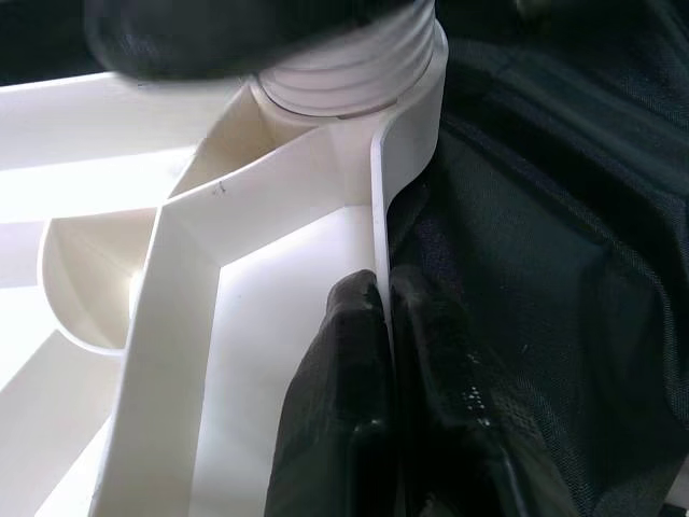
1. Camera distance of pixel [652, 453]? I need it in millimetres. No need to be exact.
100 millimetres.
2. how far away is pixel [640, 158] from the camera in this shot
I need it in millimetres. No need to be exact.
127 millimetres.
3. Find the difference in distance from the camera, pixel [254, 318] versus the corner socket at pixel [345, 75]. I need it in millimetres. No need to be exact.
32 millimetres.
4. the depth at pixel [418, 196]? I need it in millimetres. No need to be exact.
133 millimetres.
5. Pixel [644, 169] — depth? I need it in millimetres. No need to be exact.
125 millimetres.
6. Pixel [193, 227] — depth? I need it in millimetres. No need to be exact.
132 millimetres.
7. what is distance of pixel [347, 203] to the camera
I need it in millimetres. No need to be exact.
144 millimetres.
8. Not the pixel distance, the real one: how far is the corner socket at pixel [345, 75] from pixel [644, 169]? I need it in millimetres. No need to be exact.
92 millimetres.
